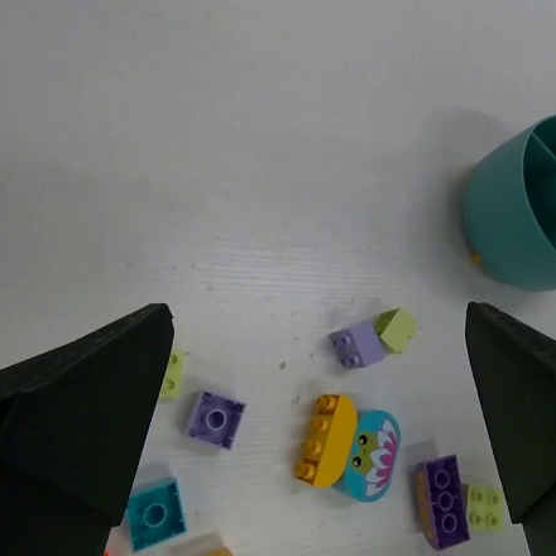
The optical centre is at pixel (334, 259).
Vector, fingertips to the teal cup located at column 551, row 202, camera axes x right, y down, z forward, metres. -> [0.190, -0.065, 0.269]
